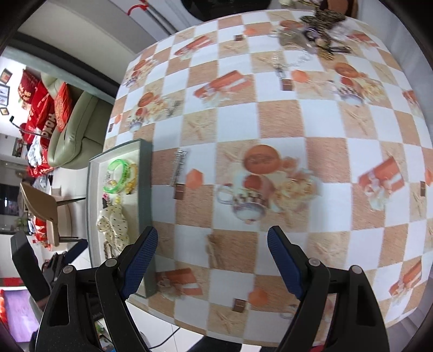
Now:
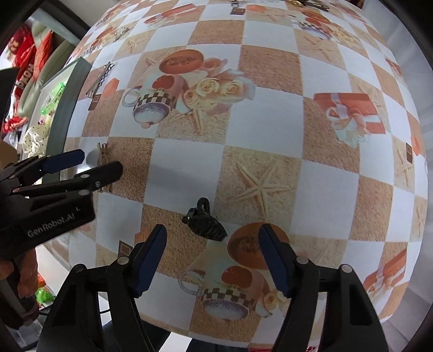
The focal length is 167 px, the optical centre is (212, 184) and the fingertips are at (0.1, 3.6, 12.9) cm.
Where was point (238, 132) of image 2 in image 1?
[314, 222]
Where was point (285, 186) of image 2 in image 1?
[341, 249]
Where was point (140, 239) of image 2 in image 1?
[252, 295]
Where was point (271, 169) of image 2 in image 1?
[333, 241]
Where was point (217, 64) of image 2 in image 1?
[293, 164]
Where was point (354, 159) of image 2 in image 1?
[381, 218]
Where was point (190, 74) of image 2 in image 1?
[273, 175]
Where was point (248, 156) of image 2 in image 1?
[320, 236]
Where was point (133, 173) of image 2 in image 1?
[244, 256]
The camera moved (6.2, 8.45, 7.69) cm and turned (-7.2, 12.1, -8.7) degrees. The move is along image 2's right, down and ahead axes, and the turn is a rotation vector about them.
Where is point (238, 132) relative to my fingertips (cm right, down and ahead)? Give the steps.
Match in image 1: (314, 222)
Lens distortion: too large to triangulate
Depth by eye ≈ 13.5 cm
Right of the camera ≈ 2.2 cm
Down from the camera ≈ -4.4 cm
Offset = (right, down, depth) - fingertips = (2.2, -4.4, 13.5) - (0.1, 3.6, 12.9) = (2.1, -8.0, 0.6) cm
Would the fingertips close on that exact spot? no
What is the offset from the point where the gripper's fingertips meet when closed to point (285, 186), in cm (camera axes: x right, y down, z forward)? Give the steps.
Match in image 1: (341, 249)
Lens distortion: too large to triangulate
Depth by eye ≈ 12.7 cm
Right of the camera ≈ 5.9 cm
Down from the camera ≈ 0.1 cm
Offset = (right, down, depth) - fingertips = (5.9, 0.1, 12.7) - (0.1, 3.6, 12.9) = (5.8, -3.5, -0.2) cm
Would the fingertips close on that exact spot? no
